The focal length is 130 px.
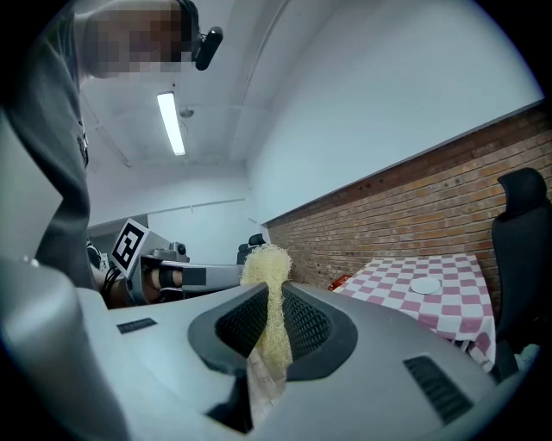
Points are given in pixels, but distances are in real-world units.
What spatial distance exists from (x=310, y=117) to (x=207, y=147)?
87.95 inches

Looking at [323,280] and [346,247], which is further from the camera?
[323,280]

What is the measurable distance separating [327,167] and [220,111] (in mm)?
1873

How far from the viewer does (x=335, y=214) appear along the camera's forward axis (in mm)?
1325

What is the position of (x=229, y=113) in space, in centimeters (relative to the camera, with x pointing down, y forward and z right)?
(-173.6, 169.3, -72.0)

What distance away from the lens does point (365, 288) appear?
2.025 feet

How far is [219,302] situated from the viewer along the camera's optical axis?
63 millimetres

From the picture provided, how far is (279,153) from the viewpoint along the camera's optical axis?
1.821 metres

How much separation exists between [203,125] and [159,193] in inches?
72.54

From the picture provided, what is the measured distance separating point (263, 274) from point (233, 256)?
298.6 cm

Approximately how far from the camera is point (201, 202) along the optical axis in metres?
2.748

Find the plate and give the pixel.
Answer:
(425, 286)

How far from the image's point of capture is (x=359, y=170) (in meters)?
0.872

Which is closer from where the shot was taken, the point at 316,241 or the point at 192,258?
the point at 316,241

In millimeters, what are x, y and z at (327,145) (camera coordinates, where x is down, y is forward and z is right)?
(-700, 1077, 500)

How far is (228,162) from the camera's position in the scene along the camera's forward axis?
123.67 inches

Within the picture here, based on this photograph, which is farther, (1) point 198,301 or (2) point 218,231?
(2) point 218,231

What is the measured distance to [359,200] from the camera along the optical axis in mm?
1056
